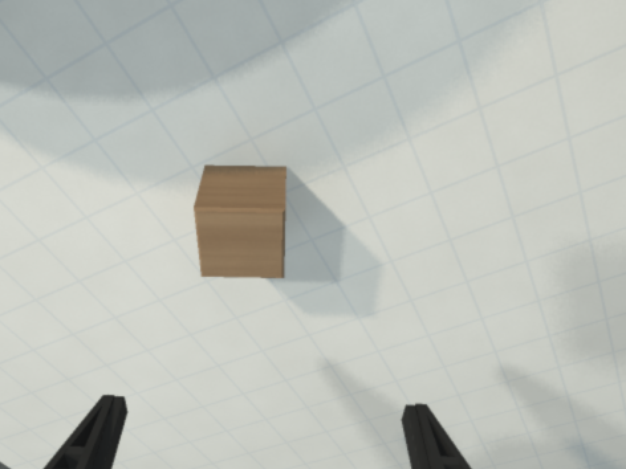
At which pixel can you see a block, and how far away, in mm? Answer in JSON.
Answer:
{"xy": [242, 221], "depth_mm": 138}

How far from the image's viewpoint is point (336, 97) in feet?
0.472

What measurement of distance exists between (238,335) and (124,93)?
97mm

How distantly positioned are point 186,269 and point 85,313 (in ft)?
0.146

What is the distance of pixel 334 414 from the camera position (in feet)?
0.745

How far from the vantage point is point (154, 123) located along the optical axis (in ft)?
0.480

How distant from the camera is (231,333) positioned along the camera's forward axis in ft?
0.644

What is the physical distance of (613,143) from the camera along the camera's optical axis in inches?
6.10

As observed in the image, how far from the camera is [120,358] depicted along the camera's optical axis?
20.3 cm

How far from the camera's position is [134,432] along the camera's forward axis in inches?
9.15

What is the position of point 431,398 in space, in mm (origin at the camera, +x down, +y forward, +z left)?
(68, 222, -49)

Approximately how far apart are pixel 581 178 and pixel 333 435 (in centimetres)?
14.7

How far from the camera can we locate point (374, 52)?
0.450 feet

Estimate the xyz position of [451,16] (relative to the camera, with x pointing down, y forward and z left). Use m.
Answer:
(-0.053, 0.133, -0.033)

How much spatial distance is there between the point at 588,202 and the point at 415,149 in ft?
0.187
